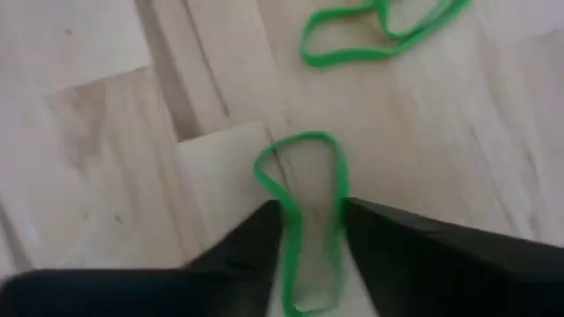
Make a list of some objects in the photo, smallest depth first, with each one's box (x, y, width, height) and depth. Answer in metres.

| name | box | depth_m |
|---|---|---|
| green rubber band | [300, 0, 170, 67] | 0.102 |
| green rubber band | [253, 131, 96, 186] | 0.102 |

